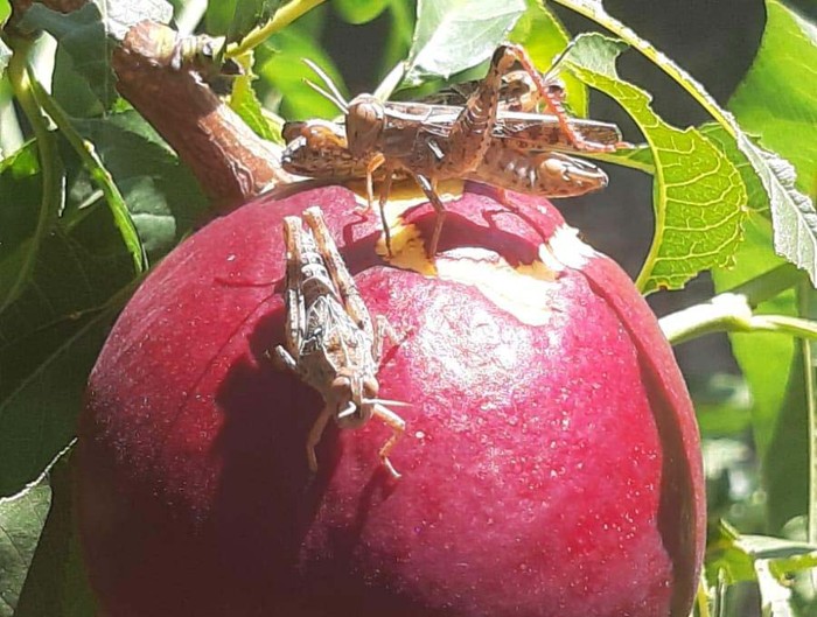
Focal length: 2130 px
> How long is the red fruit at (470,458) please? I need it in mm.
Maybe 61 millimetres.
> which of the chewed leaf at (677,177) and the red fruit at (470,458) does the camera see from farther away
The chewed leaf lies farther out.
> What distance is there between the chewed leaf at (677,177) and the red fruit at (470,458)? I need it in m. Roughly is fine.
About 0.06 metres, straight-line.
